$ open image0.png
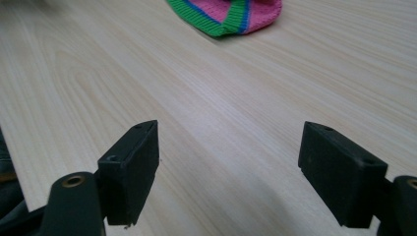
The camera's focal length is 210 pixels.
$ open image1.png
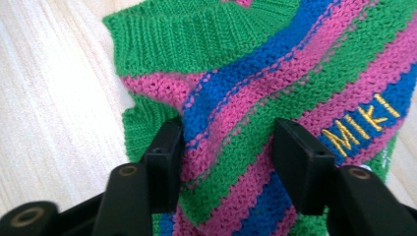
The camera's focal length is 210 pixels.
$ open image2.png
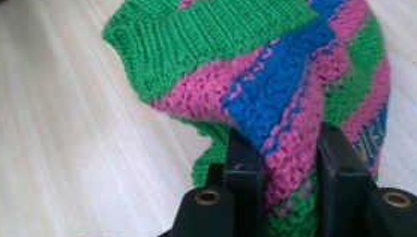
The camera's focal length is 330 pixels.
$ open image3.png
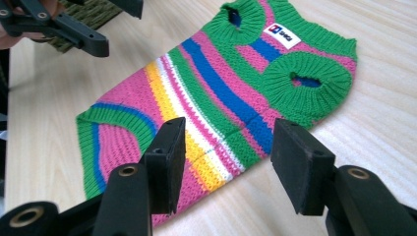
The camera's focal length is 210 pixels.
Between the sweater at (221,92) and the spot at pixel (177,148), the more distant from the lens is the sweater at (221,92).
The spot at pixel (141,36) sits 29.3 centimeters from the camera.
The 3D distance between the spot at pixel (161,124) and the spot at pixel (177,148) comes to 12.3 centimeters.
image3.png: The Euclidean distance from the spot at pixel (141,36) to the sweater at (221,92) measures 16.9 centimeters.
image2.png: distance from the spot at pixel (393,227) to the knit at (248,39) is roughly 5.8 centimeters
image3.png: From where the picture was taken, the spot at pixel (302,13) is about 21.4 centimeters away.
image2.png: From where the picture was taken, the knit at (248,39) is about 8.9 centimeters away.
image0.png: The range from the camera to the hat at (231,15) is 22.0 centimeters.
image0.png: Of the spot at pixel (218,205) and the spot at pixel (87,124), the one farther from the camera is the spot at pixel (87,124).
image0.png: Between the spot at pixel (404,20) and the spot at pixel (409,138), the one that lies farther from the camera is the spot at pixel (404,20).
